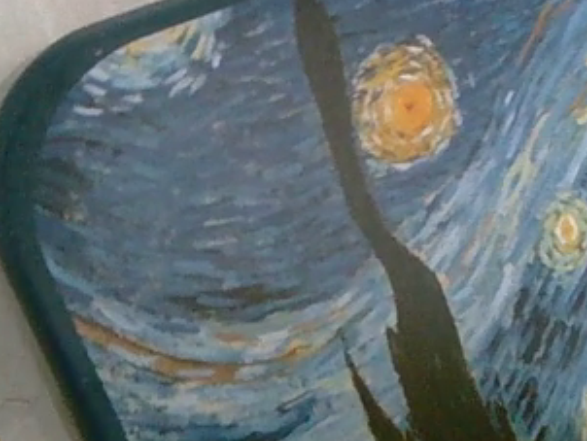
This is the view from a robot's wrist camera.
depth margin the spot at (14, 407) over the spot at (292, 358) - 6 cm.
the spot at (115, 261) z distance from camera - 7 cm.
camera-to-spot at (418, 100) distance - 8 cm.
distance from camera to the spot at (385, 333) - 9 cm.
